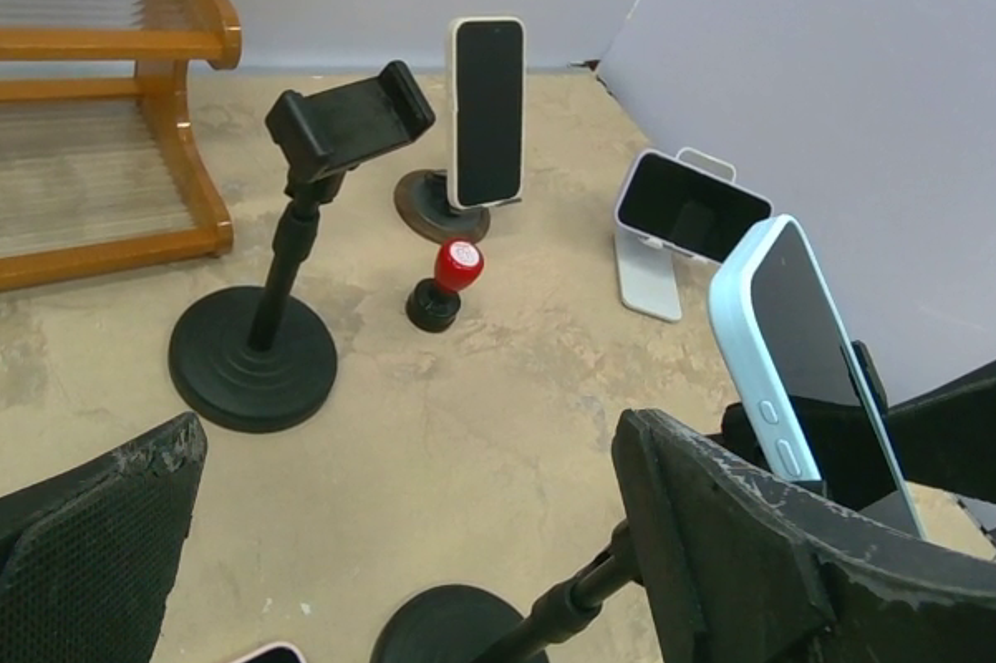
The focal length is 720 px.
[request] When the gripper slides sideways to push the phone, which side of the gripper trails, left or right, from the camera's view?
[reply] left
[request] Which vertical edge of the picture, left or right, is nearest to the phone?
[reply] right
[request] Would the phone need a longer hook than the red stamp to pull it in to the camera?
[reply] no
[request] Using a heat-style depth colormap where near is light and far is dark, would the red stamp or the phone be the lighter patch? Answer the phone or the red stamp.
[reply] the phone
